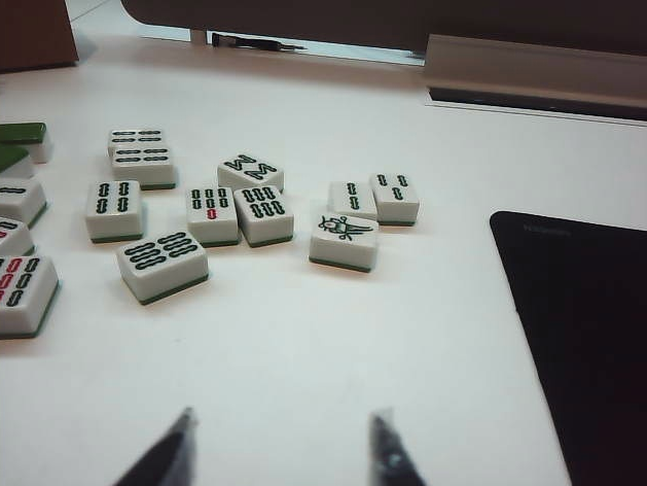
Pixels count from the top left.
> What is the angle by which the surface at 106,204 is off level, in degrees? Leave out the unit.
1
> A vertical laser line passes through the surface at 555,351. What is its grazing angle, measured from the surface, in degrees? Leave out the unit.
89
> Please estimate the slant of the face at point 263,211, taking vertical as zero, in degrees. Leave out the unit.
88
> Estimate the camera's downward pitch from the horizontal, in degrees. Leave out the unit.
37
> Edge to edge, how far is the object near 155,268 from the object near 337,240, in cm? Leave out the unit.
6.7
